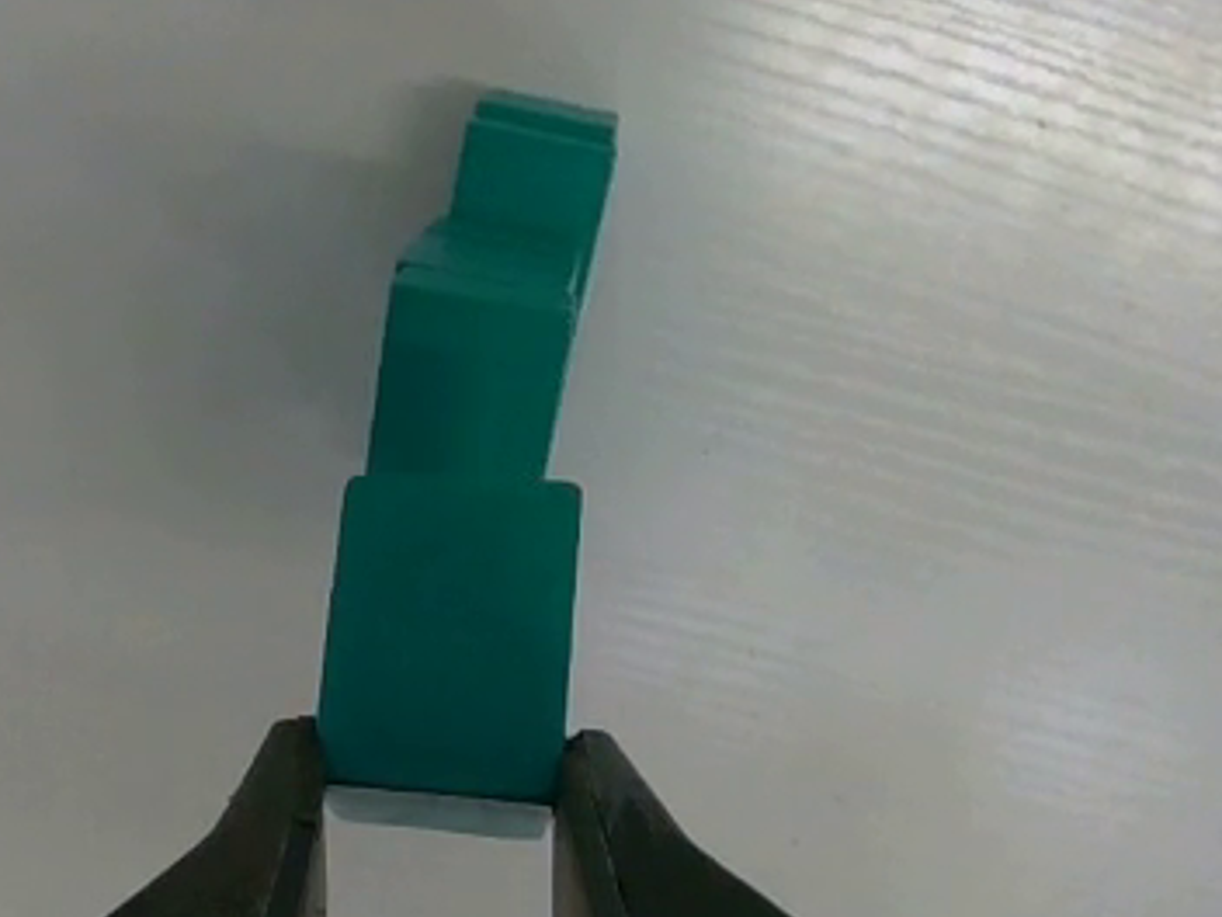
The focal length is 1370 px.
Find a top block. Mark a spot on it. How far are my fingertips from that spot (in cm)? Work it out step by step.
Where the fingertips would meet: pixel (450, 747), depth ≈ 14.9 cm
Top block: pixel (453, 630), depth ≈ 14.4 cm
Forward = object depth − fingertip depth = 14.4 − 14.9 = -0.5 cm
Right of the fingertips ≈ 0.0 cm
Down from the fingertips ≈ -1.3 cm
Distance = √(forward² + right² + down²) = √((-0.5)² + 0.0² + (-1.3)²) = 1.4 cm
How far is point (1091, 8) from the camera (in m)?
0.237
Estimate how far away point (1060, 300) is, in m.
0.257
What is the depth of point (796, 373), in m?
0.268
